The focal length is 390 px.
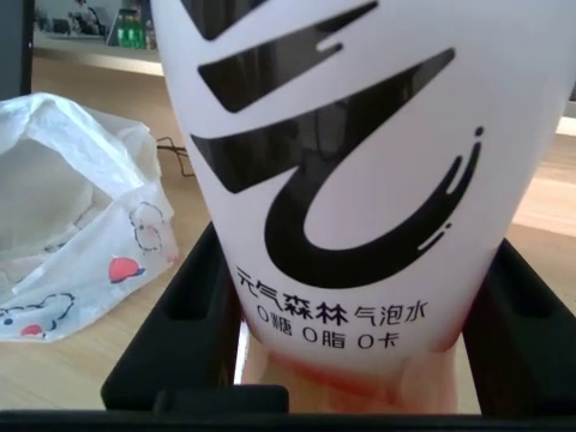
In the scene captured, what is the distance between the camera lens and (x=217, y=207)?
0.242ft

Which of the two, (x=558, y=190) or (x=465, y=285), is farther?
(x=558, y=190)

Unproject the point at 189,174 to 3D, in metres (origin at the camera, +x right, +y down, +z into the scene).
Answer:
(-0.166, -0.069, 0.676)

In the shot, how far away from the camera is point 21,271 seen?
42.5 centimetres

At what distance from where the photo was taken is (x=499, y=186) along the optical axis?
61mm

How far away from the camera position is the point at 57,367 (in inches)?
12.57

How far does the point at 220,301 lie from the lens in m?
0.085

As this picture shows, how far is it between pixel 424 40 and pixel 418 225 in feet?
0.092

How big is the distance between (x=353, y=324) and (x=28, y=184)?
56.4 centimetres

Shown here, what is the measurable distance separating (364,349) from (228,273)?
0.116ft

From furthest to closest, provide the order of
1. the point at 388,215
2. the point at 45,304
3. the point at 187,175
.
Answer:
1. the point at 187,175
2. the point at 45,304
3. the point at 388,215

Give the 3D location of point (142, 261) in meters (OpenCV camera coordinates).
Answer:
(-0.139, 0.043, 0.387)

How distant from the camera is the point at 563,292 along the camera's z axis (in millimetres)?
437

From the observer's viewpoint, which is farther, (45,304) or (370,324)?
(45,304)

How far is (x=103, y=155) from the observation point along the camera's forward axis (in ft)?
1.550

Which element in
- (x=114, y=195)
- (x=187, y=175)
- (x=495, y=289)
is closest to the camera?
(x=495, y=289)

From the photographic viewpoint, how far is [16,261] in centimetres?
44.1

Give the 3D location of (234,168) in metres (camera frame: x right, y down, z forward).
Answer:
(-0.008, -0.007, 0.063)

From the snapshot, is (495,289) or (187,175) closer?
(495,289)

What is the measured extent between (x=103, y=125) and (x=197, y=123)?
490 millimetres

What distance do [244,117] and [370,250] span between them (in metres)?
0.029

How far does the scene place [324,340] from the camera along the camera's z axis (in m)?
0.080
